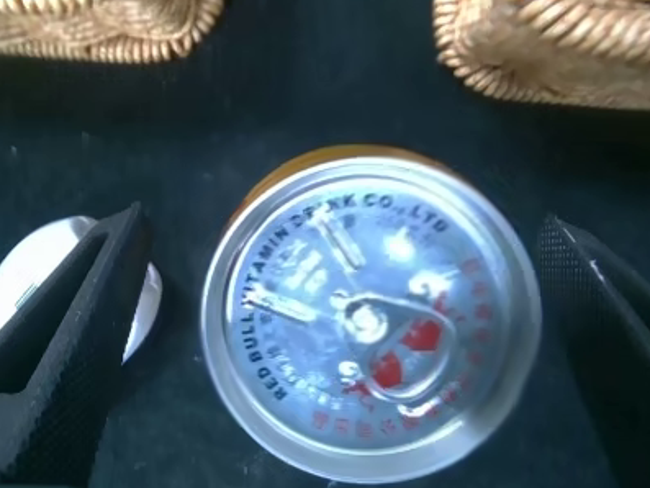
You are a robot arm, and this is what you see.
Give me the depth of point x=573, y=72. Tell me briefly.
The z-distance from the camera to point x=573, y=72 is 5.2 in.
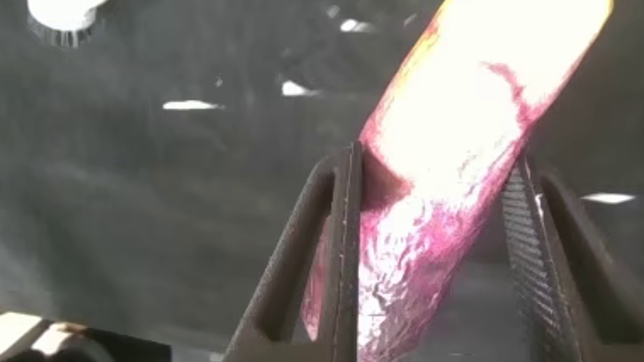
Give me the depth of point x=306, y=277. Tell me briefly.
The z-distance from the camera to point x=306, y=277 is 4.0 in.
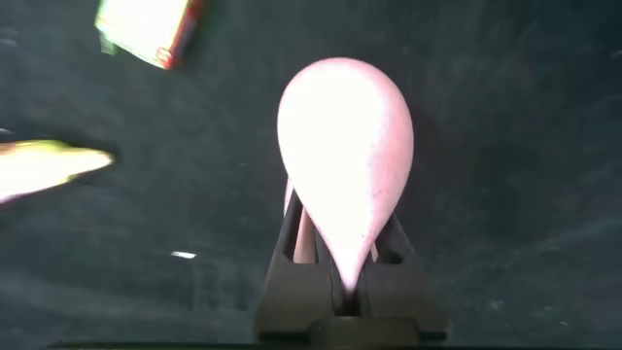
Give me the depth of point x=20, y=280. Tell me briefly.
The z-distance from the camera to point x=20, y=280 is 9.3 in.
